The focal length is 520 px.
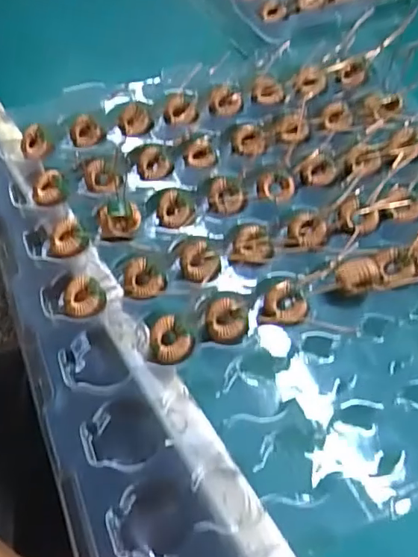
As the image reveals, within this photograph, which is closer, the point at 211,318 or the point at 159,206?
the point at 211,318

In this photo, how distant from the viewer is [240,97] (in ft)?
1.141

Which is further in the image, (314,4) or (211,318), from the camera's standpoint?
(314,4)

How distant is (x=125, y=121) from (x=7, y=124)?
8.1 centimetres

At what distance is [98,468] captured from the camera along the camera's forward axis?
0.707 ft

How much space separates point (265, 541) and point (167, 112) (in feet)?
0.811

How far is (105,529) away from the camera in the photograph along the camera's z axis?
7.94 inches

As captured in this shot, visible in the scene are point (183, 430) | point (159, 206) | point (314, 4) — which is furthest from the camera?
point (314, 4)

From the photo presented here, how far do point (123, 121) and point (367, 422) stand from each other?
0.719ft

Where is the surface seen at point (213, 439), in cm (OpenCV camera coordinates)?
(0.1, 7.6, 24.4)

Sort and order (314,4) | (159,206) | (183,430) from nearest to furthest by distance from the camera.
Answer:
1. (183,430)
2. (159,206)
3. (314,4)

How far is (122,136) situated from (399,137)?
0.570ft

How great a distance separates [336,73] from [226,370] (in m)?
0.230

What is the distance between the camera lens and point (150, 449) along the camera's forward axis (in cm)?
22.5

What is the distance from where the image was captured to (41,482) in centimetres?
45.9

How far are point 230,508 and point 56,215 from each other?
17.2 cm

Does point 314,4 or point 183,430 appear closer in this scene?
point 183,430

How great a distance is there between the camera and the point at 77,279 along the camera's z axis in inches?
10.25

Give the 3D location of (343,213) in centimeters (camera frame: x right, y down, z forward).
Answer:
(7.5, -3.7, 30.8)

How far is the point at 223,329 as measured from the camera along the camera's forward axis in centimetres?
26.0

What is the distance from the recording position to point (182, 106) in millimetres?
331

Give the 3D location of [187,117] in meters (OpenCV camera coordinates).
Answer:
(-0.015, -0.102, 0.330)

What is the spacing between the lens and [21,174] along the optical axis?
0.302 meters
